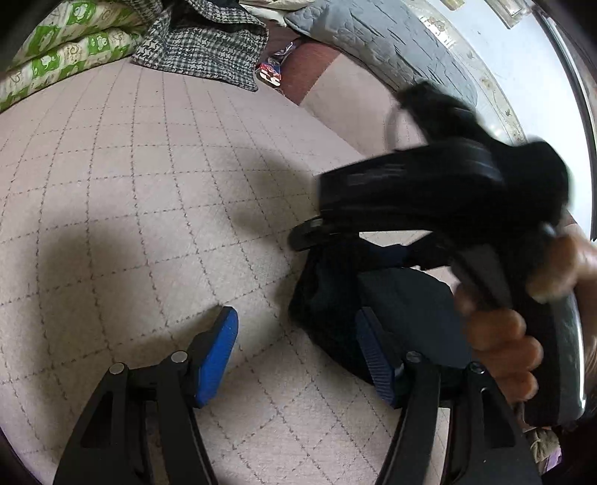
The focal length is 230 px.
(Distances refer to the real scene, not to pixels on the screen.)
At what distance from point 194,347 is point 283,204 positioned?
0.516 ft

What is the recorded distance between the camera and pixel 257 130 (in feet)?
0.861

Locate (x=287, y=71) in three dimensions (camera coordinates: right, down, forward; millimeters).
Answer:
(-25, -437, 432)

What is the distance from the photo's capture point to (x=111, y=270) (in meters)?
0.091

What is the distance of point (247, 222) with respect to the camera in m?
0.174

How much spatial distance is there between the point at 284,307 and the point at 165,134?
7.30 inches

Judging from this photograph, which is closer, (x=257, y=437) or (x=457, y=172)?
(x=457, y=172)

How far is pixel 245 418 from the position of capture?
0.094m

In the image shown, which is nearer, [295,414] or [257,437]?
[257,437]

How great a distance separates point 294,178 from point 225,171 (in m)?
0.087

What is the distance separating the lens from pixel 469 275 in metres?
0.092

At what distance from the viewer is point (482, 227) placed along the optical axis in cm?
7.4

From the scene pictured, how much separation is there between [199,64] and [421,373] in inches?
17.52

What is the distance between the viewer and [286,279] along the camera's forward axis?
168 mm

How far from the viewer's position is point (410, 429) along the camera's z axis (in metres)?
0.040

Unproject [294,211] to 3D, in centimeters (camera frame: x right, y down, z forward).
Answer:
(-0.3, -3.7, 21.7)

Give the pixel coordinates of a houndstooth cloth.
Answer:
(209, 45)

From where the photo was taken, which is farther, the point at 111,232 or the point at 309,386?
the point at 309,386
